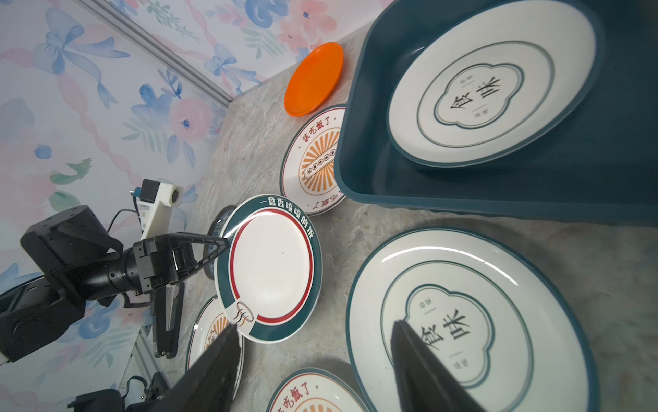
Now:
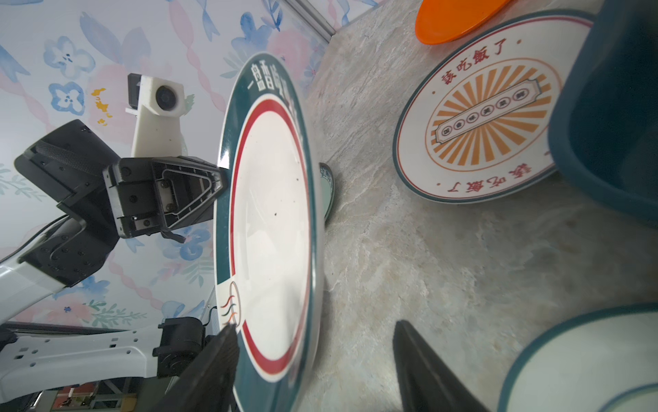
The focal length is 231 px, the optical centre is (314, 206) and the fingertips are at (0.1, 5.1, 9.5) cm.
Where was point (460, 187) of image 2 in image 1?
[319, 204]
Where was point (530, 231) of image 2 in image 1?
[352, 222]
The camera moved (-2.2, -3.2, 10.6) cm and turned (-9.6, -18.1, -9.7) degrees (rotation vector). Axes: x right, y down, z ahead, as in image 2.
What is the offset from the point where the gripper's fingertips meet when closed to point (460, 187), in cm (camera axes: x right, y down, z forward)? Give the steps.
Match in image 1: (319, 204)
Lens distortion: small
Corrected for the turn = (319, 204) rotated by (9.6, 18.1, 9.7) degrees = (399, 171)
Disparity in x = 399 - 460 = -61 px
Pixels from centre = 399 - 314 = 85 px
Depth = (focal length * move right - pixels from centre * move ahead) / disparity = (231 * (-2.2) - 85 * 10.6) / (-61) = (-508.2 - 901) / (-61) = -1409.2 / (-61) = 23.1 cm
Right of the camera = (x - centre x) * depth / focal length = (460 - 314) * 23.1 / 231 = 14.6 cm
Down from the camera = (y - centre y) * depth / focal length = (187 - 206) * 23.1 / 231 = -1.9 cm
From the fingertips = (right, down, depth) - fingertips = (14.6, -1.9, 23.1) - (0.1, 5.1, 9.5) = (14.5, -7.0, 13.6) cm
Between the fingers? no
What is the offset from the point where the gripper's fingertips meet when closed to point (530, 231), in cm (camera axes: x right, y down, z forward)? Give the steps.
Match in image 1: (352, 222)
Lens distortion: small
Corrected for the turn = (352, 222) rotated by (9.6, 18.1, 9.7) degrees = (433, 196)
Disparity in x = 433 - 530 = -97 px
Pixels from centre = 433 - 314 = 119 px
Depth = (focal length * move right - pixels from centre * move ahead) / disparity = (231 * (-2.2) - 119 * 10.6) / (-97) = (-508.2 - 1261.4) / (-97) = -1769.6 / (-97) = 18.2 cm
Right of the camera = (x - centre x) * depth / focal length = (530 - 314) * 18.2 / 231 = 17.0 cm
Down from the camera = (y - centre y) * depth / focal length = (231 - 206) * 18.2 / 231 = 2.0 cm
From the fingertips = (right, down, depth) - fingertips = (17.0, 2.0, 18.2) - (0.1, 5.1, 9.5) = (16.9, -3.1, 8.7) cm
Between the fingers? no
